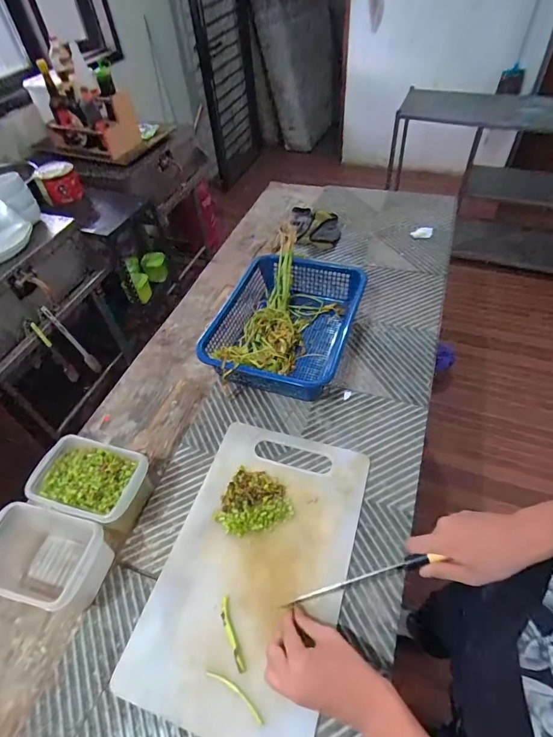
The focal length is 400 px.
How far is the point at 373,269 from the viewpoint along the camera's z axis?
38.62 inches

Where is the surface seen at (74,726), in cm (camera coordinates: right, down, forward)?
(-23.7, 42.1, 46.8)

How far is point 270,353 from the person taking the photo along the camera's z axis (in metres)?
0.762

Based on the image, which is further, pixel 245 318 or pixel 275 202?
pixel 275 202

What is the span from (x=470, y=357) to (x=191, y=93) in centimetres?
206.6

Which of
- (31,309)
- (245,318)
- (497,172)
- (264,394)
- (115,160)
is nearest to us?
(264,394)

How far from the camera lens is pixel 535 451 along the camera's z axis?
66.94 inches

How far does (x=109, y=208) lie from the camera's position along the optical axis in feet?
5.211

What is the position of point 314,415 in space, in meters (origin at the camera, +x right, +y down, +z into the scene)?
(0.069, 0.084, 0.715)

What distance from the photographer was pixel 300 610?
51.6 centimetres

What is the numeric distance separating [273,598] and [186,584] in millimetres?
123

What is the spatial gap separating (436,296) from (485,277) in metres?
1.781

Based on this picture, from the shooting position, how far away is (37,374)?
1.302 metres

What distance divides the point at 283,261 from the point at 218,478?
0.493 meters

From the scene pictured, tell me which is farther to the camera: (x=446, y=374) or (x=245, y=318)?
(x=446, y=374)

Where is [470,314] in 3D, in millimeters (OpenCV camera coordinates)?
(1074, -301, 2201)

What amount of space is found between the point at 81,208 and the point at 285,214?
2.799 ft

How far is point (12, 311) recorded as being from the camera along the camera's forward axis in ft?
3.986

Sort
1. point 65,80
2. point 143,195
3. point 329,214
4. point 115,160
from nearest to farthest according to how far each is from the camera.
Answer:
1. point 329,214
2. point 65,80
3. point 115,160
4. point 143,195

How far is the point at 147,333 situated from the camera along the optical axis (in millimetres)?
1775

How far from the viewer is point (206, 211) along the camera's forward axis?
225.5 centimetres

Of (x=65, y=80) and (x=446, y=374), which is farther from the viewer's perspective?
(x=446, y=374)

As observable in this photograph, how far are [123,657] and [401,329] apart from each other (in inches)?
29.03
